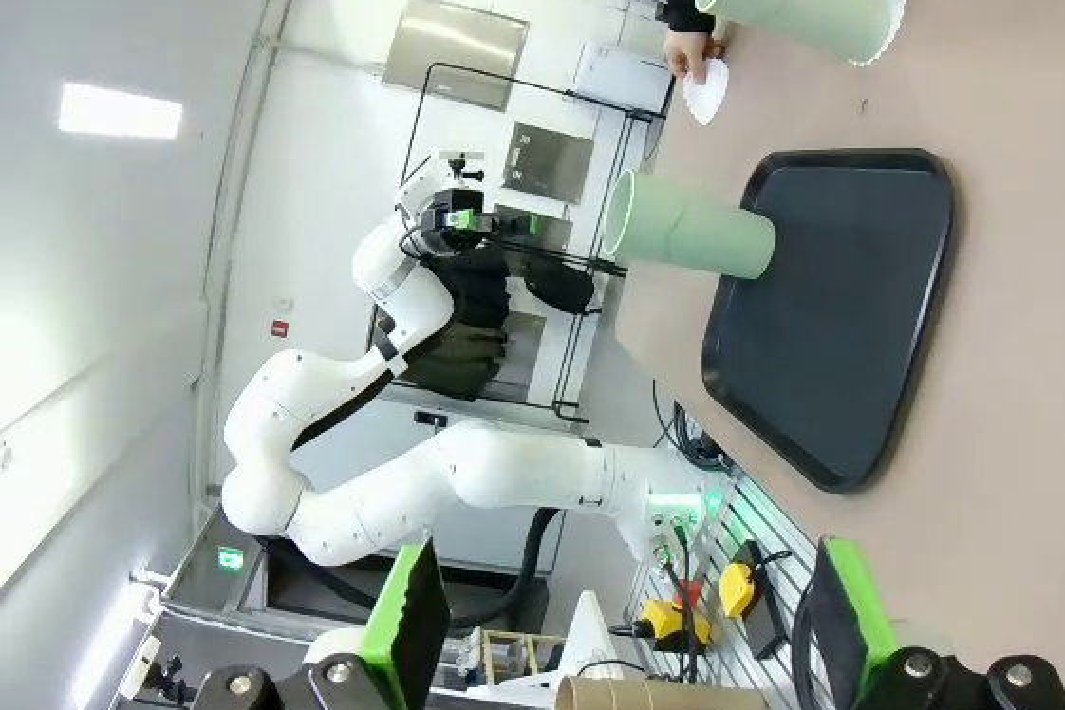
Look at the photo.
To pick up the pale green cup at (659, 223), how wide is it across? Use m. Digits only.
0.069

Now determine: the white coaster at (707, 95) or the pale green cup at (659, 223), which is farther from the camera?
white coaster

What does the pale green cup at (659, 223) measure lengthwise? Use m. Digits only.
0.168

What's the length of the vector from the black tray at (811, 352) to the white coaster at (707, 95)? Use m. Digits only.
0.514

